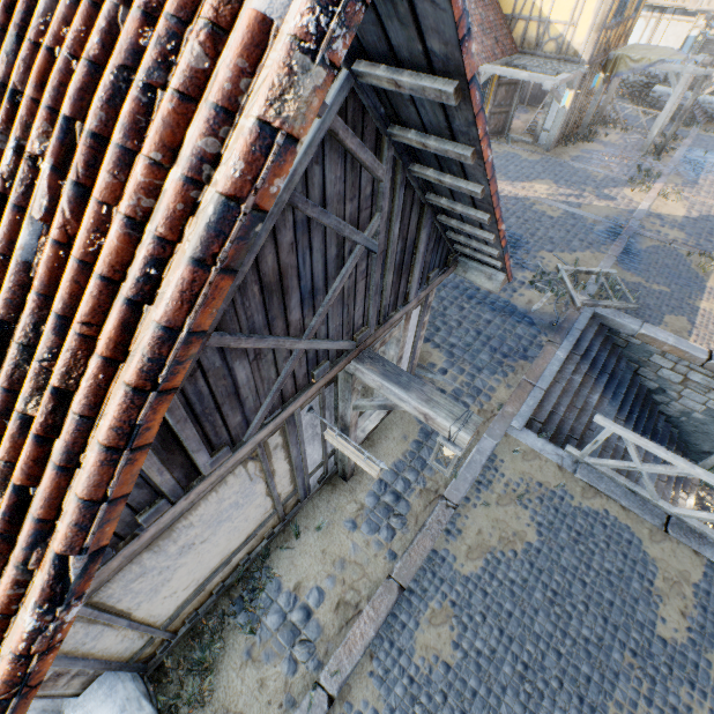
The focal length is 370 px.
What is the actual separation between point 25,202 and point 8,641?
175 centimetres

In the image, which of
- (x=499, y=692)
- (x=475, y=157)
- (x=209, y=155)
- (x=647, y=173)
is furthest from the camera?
(x=647, y=173)

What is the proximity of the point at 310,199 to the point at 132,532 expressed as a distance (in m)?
2.43

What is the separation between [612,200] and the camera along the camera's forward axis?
13.1m

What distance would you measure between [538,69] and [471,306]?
12.6m

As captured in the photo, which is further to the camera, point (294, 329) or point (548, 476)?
point (548, 476)

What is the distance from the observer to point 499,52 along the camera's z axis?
14.1 metres

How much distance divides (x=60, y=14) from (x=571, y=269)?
10.9m

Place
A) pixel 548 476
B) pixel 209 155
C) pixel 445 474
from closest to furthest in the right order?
pixel 209 155, pixel 445 474, pixel 548 476

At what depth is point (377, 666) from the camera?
4428 millimetres

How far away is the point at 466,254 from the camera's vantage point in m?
4.58

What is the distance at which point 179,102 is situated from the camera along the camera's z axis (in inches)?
45.8

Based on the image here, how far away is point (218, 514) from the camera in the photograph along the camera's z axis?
3777mm

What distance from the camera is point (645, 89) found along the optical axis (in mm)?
22016

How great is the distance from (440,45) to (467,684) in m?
5.95

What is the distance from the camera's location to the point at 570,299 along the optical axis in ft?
30.4

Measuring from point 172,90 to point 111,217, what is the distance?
0.48 meters

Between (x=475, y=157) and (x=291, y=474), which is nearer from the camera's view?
(x=475, y=157)

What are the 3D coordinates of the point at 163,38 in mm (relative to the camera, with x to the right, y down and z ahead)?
(-637, -1046, 1218)

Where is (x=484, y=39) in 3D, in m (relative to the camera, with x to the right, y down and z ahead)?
(4.65, -11.55, 13.65)

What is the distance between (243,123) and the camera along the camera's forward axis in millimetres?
1093

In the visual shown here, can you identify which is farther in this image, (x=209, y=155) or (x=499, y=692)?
(x=499, y=692)

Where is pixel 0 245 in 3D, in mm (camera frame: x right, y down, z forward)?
(-1525, -476, 1566)
